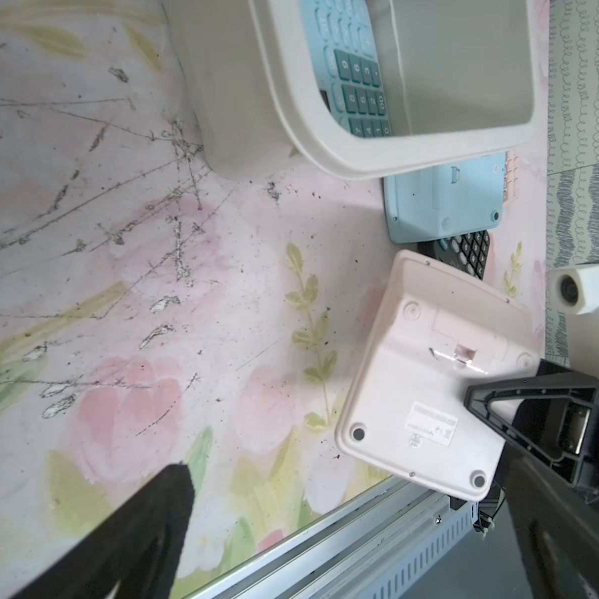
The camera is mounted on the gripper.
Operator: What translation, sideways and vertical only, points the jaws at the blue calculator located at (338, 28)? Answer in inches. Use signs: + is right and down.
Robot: -0.3, -5.4
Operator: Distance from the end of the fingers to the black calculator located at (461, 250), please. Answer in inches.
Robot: 13.8
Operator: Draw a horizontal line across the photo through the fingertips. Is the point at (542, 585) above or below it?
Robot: below
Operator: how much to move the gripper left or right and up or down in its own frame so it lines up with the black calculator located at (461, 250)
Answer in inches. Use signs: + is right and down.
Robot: 5.3, 2.1
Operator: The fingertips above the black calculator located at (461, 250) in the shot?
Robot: no
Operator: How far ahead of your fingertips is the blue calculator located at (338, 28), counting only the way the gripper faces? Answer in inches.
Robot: 9.3
